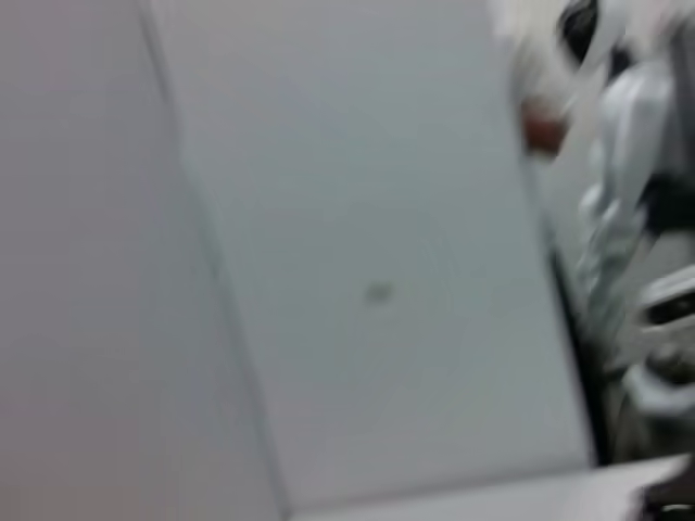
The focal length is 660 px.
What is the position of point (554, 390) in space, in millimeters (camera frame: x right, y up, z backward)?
(261, -155, -811)

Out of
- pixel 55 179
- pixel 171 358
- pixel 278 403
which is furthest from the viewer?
pixel 278 403

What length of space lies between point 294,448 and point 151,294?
13.17 inches

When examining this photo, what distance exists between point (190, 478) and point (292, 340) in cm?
23.5

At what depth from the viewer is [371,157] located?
78.5cm

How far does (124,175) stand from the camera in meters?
0.681

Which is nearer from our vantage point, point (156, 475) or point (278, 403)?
point (156, 475)

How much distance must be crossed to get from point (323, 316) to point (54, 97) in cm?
39.9

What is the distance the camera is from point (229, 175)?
32.37 inches

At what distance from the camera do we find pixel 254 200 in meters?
0.824

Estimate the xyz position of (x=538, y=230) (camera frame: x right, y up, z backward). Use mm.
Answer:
(229, 38, -771)

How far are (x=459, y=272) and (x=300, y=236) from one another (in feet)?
0.661

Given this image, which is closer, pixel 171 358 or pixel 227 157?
pixel 171 358

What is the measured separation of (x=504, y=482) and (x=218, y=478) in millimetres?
328

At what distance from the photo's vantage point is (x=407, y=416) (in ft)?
2.804

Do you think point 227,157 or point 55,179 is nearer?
point 55,179

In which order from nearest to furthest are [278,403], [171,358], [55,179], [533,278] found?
[55,179], [171,358], [533,278], [278,403]

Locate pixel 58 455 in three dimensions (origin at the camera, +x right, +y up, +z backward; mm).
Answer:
(-223, -152, -528)

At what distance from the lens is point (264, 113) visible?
796 millimetres

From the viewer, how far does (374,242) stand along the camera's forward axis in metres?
0.809

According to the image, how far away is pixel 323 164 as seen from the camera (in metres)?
0.797

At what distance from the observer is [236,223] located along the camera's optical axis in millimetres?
836

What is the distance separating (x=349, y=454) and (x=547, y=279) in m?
0.346
